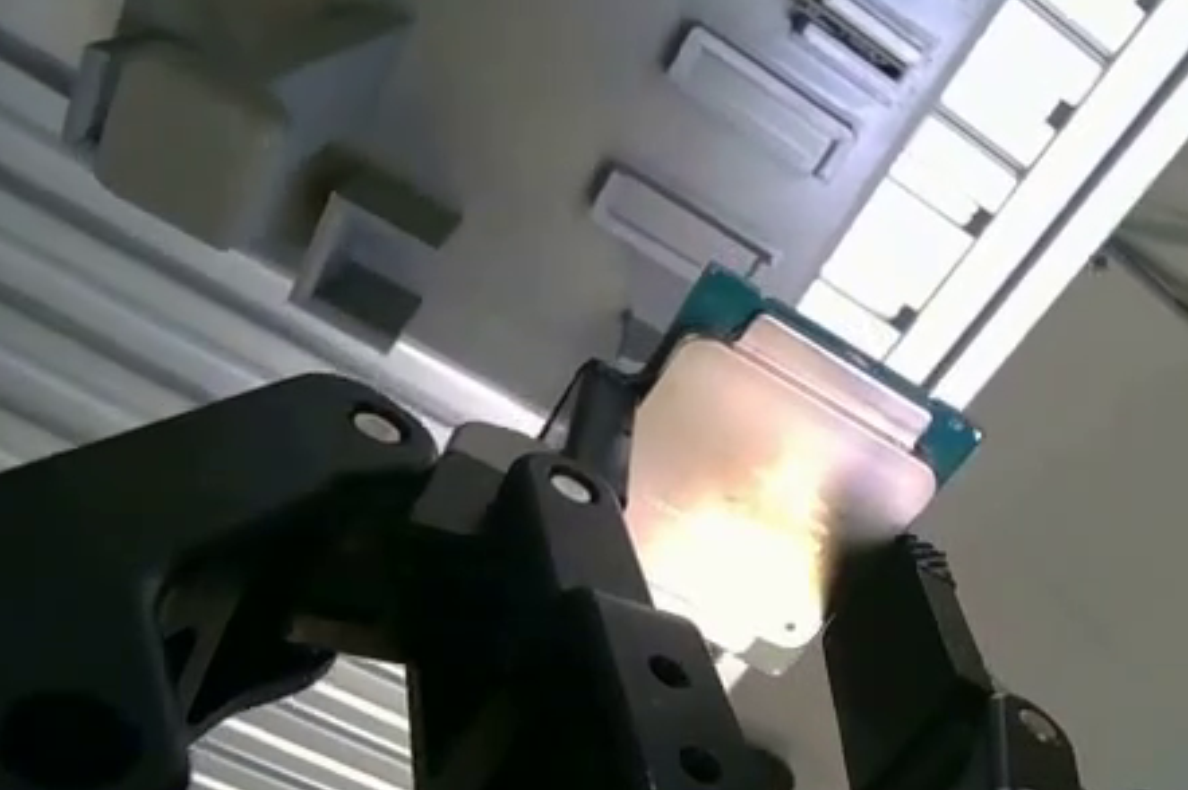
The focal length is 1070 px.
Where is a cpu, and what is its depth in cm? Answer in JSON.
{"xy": [778, 466], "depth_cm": 14.4}
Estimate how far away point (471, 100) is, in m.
0.321
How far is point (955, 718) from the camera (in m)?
0.127
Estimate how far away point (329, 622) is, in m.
0.099
